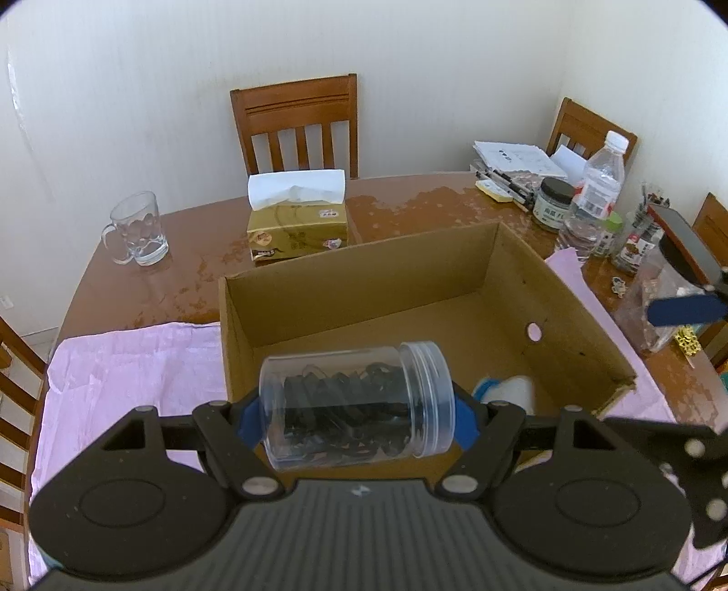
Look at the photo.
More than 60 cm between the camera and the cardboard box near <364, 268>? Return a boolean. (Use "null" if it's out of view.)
false
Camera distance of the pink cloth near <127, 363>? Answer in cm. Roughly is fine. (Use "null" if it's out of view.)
33 cm
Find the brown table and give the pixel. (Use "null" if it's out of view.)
<409, 200>
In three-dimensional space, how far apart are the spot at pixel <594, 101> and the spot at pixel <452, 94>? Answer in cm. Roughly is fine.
58 cm
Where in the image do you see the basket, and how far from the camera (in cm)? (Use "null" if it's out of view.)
null
